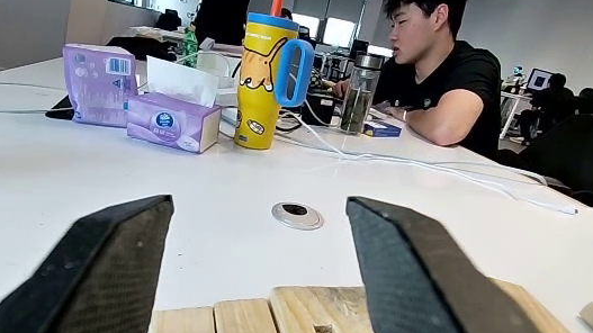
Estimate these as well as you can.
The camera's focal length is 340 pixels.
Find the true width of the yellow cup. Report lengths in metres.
0.110m
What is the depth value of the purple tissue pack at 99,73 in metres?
0.508m
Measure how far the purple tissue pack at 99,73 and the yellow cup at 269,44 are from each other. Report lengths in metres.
0.257m
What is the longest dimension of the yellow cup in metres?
0.201m
